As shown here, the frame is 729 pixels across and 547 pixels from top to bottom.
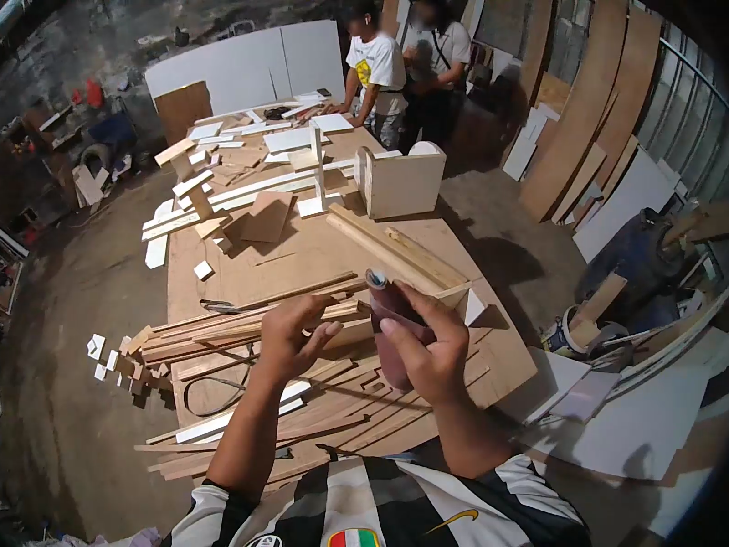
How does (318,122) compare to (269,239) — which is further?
(269,239)

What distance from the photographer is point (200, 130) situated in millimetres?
1609

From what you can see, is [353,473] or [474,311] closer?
[353,473]

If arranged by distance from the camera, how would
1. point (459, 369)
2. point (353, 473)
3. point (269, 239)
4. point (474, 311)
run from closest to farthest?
point (459, 369)
point (353, 473)
point (474, 311)
point (269, 239)

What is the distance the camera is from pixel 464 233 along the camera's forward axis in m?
2.15

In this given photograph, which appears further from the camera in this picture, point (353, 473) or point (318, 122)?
point (318, 122)

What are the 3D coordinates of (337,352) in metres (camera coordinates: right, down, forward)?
(-0.080, 0.244, 0.835)

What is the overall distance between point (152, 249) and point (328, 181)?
0.91m

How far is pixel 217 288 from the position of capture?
0.96m

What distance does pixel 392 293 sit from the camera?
11.24 inches

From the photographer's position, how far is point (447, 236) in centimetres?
113.2

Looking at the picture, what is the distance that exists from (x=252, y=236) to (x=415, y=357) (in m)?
0.98

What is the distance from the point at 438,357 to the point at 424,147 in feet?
3.10

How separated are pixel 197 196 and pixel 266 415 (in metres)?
0.90

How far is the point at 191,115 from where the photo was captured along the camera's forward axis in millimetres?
2299

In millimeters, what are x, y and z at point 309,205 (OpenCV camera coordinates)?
(-237, -295, 1179)

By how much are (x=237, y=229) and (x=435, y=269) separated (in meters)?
0.81

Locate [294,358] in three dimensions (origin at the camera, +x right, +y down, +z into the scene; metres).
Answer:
(-0.084, 0.105, 0.327)

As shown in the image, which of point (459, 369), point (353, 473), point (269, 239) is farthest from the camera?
point (269, 239)

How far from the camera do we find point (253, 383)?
0.33m

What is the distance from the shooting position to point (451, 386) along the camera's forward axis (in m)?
0.29

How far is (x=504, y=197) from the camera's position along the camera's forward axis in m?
2.39

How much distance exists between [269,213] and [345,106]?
3.611 feet
